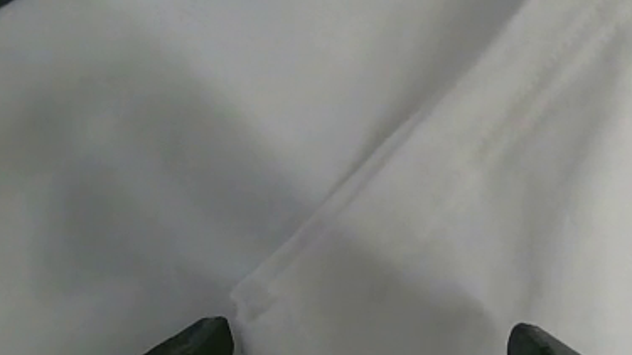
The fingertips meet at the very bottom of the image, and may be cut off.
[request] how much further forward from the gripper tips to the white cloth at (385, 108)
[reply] 0.057 m
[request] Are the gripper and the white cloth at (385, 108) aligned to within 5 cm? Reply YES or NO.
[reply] YES
